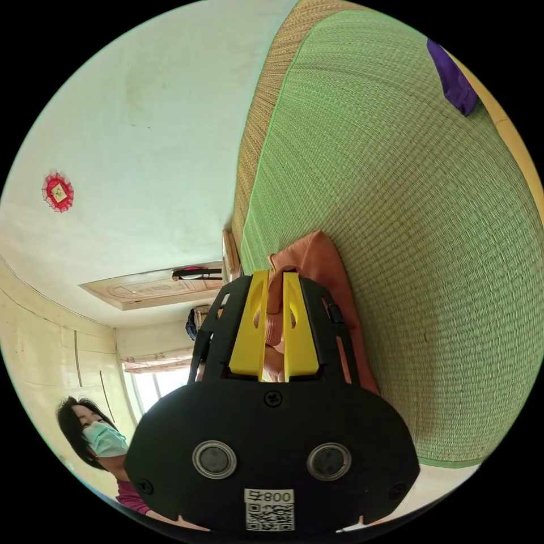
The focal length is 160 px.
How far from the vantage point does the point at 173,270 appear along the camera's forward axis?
1452 mm

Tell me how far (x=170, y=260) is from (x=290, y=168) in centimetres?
140.0

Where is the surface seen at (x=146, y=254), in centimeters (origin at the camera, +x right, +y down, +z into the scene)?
(-108.1, -18.3, 108.2)

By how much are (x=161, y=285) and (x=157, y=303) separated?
2.185ft

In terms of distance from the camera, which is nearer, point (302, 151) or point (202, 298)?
point (302, 151)

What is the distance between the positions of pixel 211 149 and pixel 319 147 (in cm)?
63.9

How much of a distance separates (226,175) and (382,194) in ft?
2.758

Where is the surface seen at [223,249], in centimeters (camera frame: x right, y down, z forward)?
(-41.8, -22.8, 126.9)

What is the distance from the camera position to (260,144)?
413 millimetres

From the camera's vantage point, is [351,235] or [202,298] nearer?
[351,235]

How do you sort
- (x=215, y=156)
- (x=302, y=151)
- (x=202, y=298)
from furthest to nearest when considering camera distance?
(x=202, y=298)
(x=215, y=156)
(x=302, y=151)

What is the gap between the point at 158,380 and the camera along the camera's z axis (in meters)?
2.705

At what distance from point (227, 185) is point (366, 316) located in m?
0.925

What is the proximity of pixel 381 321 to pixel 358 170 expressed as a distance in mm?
193

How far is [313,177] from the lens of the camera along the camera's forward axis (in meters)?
0.248

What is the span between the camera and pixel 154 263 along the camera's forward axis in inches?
48.72

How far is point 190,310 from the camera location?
2.485 meters

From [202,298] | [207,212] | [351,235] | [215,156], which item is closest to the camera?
[351,235]

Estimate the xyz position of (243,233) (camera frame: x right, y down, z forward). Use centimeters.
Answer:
(-15.5, -22.0, 78.2)

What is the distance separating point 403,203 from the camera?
12.0cm

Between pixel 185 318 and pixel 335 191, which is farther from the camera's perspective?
pixel 185 318

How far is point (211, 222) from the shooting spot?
1.037 metres

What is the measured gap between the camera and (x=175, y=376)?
9.398 feet
